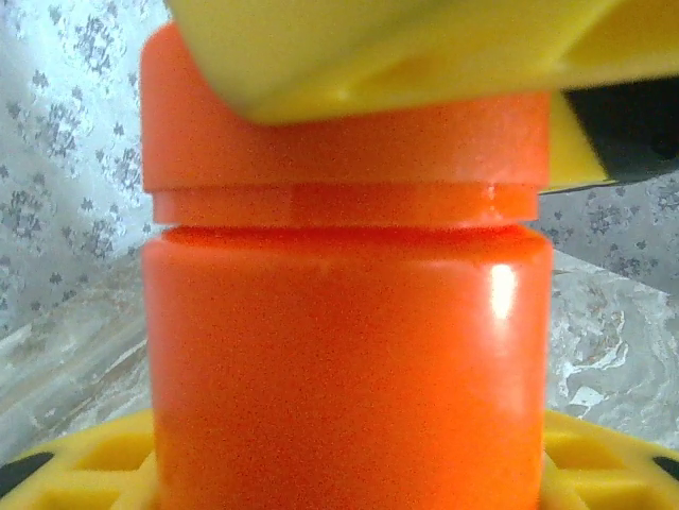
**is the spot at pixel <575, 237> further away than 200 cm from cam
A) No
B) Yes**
A

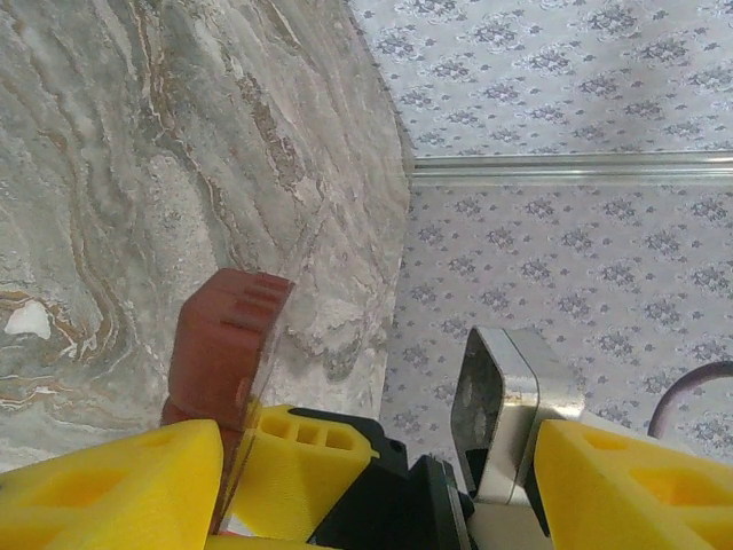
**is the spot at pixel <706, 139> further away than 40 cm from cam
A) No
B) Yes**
B

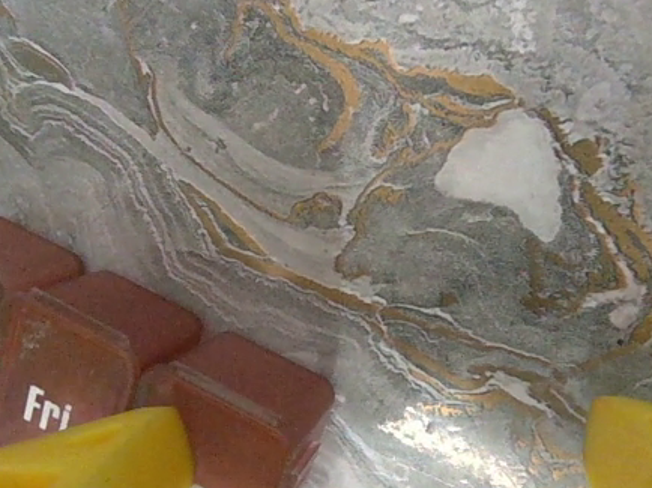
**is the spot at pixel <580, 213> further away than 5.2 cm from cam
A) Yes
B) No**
A

